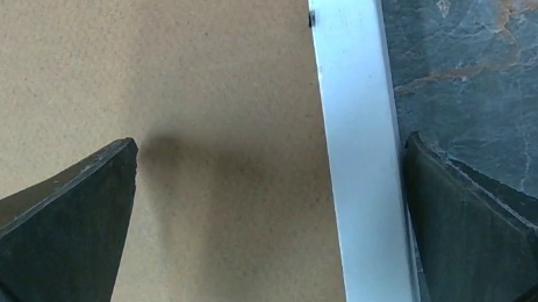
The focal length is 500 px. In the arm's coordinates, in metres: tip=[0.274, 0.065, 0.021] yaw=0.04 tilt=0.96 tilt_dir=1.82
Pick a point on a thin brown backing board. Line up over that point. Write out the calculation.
Thin brown backing board: at (45, 2)
Going straight down, the gripper lands at: (272, 148)
Error right in the image ≈ -0.079 m
Error up in the image ≈ 0.048 m
Image right, in the arm's axes = (cos(yaw), sin(yaw)) = (cos(0.04), sin(0.04)) = (0.999, 0.040)
Image up, in the arm's axes = (-sin(yaw), cos(yaw)) = (-0.040, 0.999)
Move = error right * image right + error up * image up = -0.079 * (0.999, 0.040) + 0.048 * (-0.040, 0.999) = (-0.081, 0.045) m
Goal = tip + move = (0.274, 0.065) + (-0.081, 0.045) = (0.193, 0.110) m
Distance to move = sqrt((-0.081)^2 + 0.045^2) = 0.093 m
Lined up to begin with (within 0.02 m)? 0.093 >= 0.02, so no
